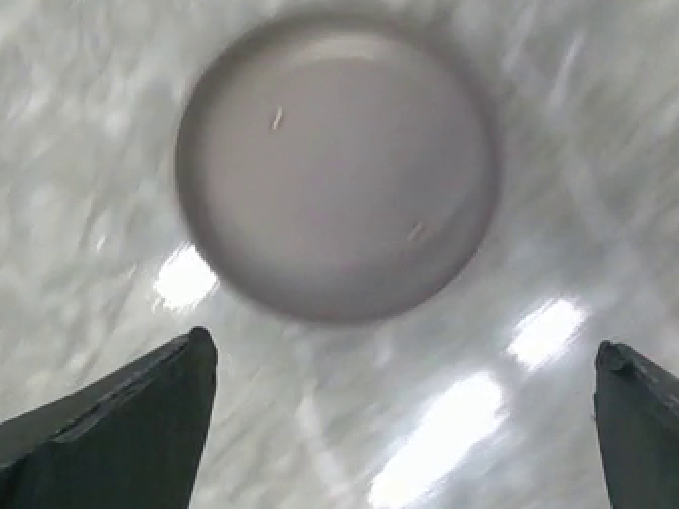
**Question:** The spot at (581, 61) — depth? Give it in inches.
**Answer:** 11.1 in

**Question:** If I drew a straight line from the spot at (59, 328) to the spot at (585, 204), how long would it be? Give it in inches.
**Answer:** 8.1 in

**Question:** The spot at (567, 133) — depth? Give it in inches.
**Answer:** 11.3 in

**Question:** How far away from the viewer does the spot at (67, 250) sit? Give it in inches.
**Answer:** 12.1 in

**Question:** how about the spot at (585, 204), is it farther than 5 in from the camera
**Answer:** yes

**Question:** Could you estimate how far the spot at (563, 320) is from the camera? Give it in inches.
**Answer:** 11.8 in

